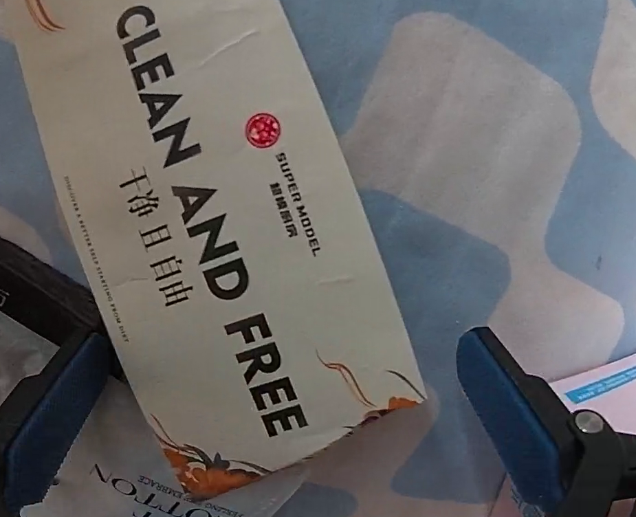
How far back from the lens is the checkered cloth seen at (496,96)? Reply in plain English. Answer: Somewhere near 4.5 inches.
If I'm looking through this camera, how far away is the spot at (411,313)? Reply in plain English. Answer: Depth: 5.6 inches.
The spot at (430,225) or the spot at (479,18), farther from camera? Reply in plain English. Answer: The spot at (430,225) is the more distant one.
Give me the depth of the spot at (568,183). Reply in plain English. Answer: The spot at (568,183) sits about 4.6 inches away.
